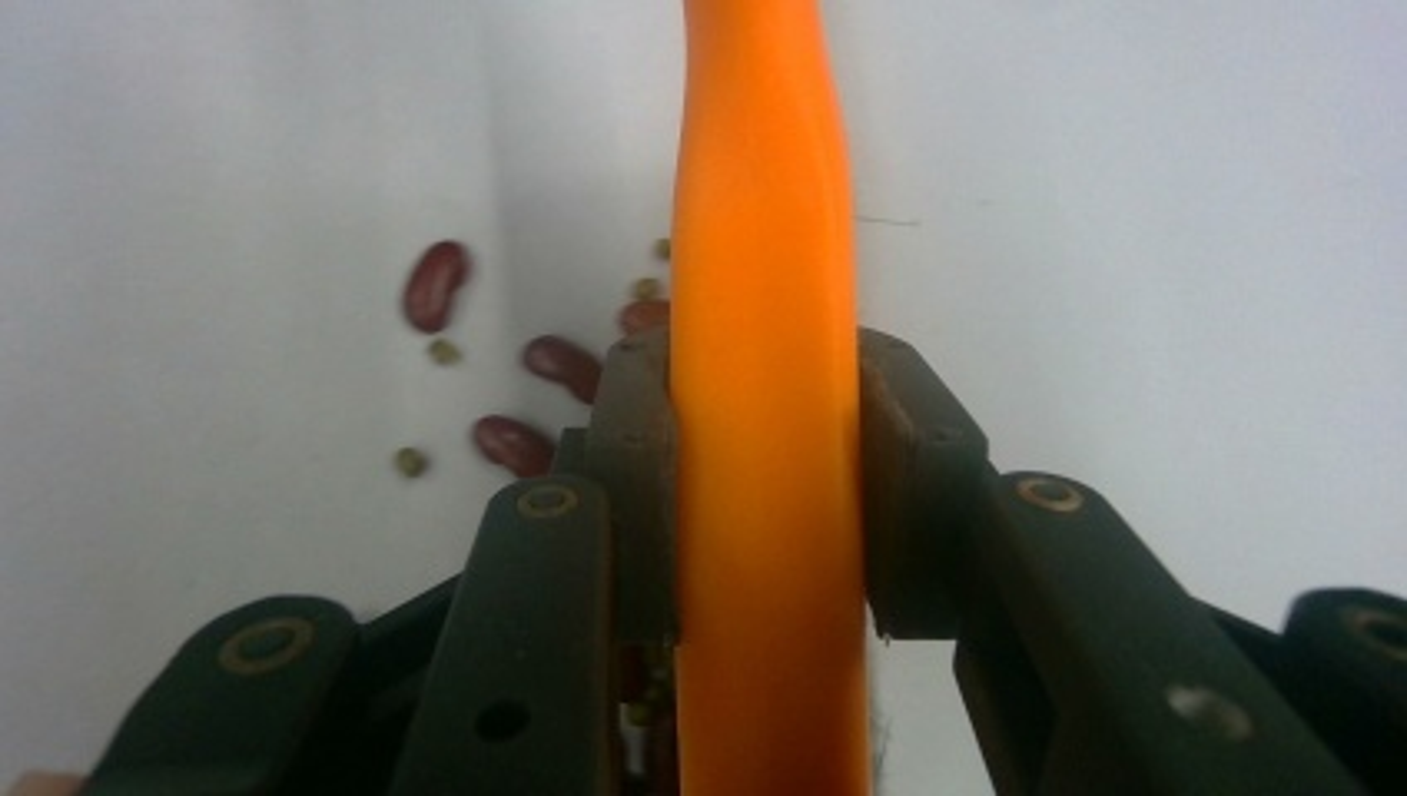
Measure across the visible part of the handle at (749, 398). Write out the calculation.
Real span ≈ 2.1 cm
Endpoints: (672, 401), (858, 395)
Apparent span = √((858 - 672)² + (401 - 395)²) = 186 px
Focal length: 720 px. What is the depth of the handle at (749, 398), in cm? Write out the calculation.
Depth = focal length · real span / apparent span = 720 · 2.1 / 186 = 8.1 cm
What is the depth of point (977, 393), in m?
0.17
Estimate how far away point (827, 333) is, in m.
0.08
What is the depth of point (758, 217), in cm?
7.6
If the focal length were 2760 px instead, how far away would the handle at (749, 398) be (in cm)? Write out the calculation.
Depth = focal length · real span / apparent span = 2760 · 2.1 / 186 = 31.2 cm
